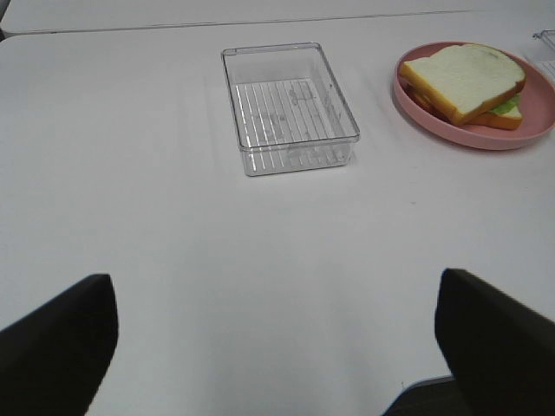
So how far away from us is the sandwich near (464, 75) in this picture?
54.5 cm
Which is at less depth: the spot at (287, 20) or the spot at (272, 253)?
the spot at (272, 253)
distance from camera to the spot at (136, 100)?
56.3 cm
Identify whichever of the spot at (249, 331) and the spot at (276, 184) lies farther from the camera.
the spot at (276, 184)
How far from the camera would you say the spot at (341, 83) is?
60.6 cm
